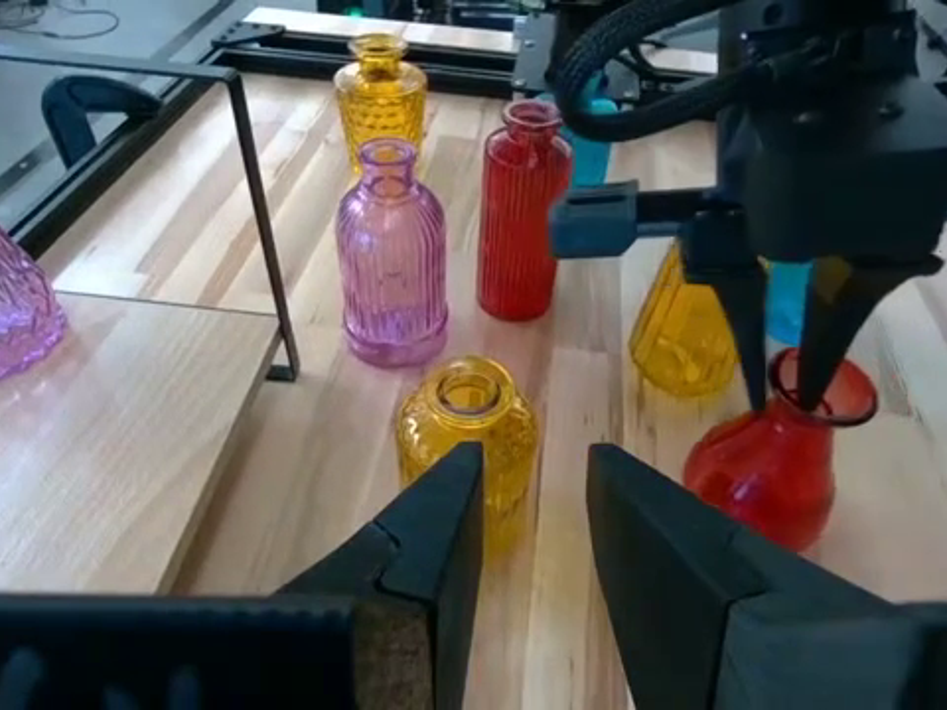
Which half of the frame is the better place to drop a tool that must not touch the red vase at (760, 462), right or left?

left

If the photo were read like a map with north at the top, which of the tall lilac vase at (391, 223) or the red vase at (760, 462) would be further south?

the red vase

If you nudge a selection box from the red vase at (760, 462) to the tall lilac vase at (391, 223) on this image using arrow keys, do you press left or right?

left

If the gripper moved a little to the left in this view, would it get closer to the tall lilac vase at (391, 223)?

yes

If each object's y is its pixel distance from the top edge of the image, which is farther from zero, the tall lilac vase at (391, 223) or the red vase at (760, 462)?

the red vase

